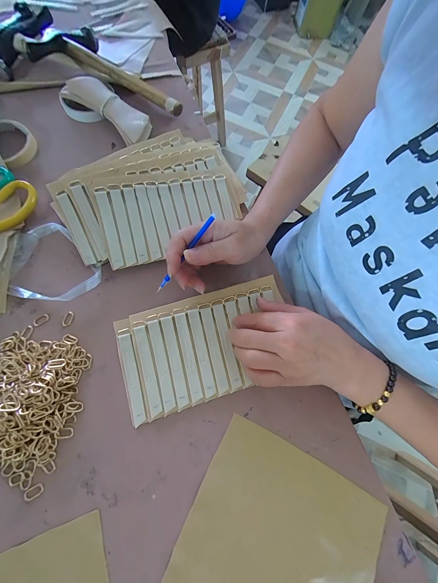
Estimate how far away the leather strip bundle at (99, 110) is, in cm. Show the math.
Edge pixels: (65, 84), (148, 138)
Real span ≈ 16.0 cm
Apparent span = √((148 − 65)² + (138 − 84)²) = 99 px
Focal length ≈ 240 px
Distance from the camera = focal length × real span ÷ apparent span = 240 × 16.0 ÷ 99 = 38.8 cm
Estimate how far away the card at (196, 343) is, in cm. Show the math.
Edge pixels: (117, 347), (282, 300)
Real span ≈ 20.6 cm
Apparent span = √((282 − 117)² + (347 − 300)²) = 172 px
Distance from the camera = focal length × real span ÷ apparent span = 240 × 20.6 ÷ 172 = 28.7 cm
